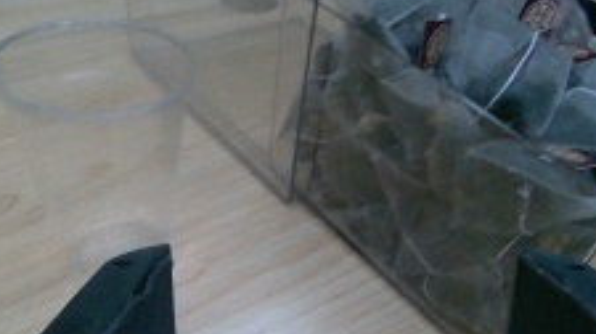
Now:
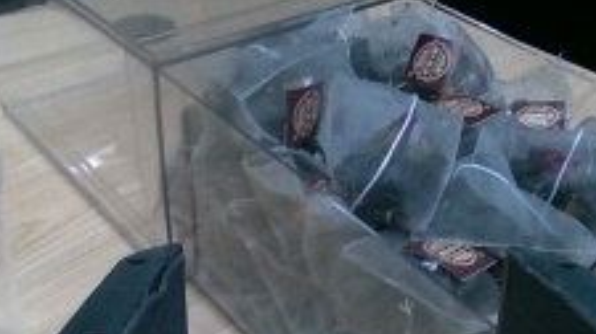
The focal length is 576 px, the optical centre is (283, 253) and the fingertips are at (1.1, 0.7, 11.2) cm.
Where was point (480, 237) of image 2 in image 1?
[587, 144]
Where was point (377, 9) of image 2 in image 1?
out of view
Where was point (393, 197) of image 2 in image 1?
[514, 109]
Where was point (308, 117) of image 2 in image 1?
[437, 49]
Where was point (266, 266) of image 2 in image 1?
[387, 176]
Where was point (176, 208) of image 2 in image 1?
[304, 130]
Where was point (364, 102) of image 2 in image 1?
[489, 36]
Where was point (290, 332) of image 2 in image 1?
[400, 237]
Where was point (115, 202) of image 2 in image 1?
[235, 135]
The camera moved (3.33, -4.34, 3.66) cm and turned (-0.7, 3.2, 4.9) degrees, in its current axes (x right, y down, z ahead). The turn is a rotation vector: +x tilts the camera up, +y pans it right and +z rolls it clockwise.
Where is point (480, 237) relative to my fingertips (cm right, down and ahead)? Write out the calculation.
Same point in image 1: (587, 144)
Lens distortion: small
Corrected for the turn = (587, 144) rotated by (0.7, -3.2, -4.9) degrees = (537, 116)
Parallax in y = 116 − 237 = -121 px
Pixels from centre = 116 − 253 = -137 px
Depth = (focal length × move down − pixels from centre × move ahead) / parallax = (576 × (-4.34) − (-137) × 3.66) / (-121) = (-2499.84 − (-501.42)) / (-121) = -1998.42 / (-121) = 16.5 cm
Right of the camera = (x − centre x) × depth / focal length = (480 − 283) × 16.5 / 576 = 5.6 cm
Down from the camera = (y − centre y) × depth / focal length = (237 − 253) × 16.5 / 576 = -0.5 cm
From the fingertips = (right, down, depth) − fingertips = (5.6, -0.5, 16.5) − (1.1, 0.7, 11.2) = (4.5, -1.2, 5.3) cm
Between the fingers? no
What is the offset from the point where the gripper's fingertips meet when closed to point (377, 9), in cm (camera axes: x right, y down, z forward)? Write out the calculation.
Same point in image 1: out of view, so can't triangulate
Depth by eye ≈ 24.2 cm
Right of the camera = (x − centre x) × depth / focal length = (377 − 283) × 24.2 / 576 = 3.9 cm
Down from the camera = (y − centre y) × depth / focal length = (9 − 253) × 24.2 / 576 = -10.3 cm
From the fingertips = (right, down, depth) − fingertips = (3.9, -10.3, 24.2) − (1.1, 0.7, 11.2) = (2.8, -11.0, 13.0) cm
Between the fingers? no
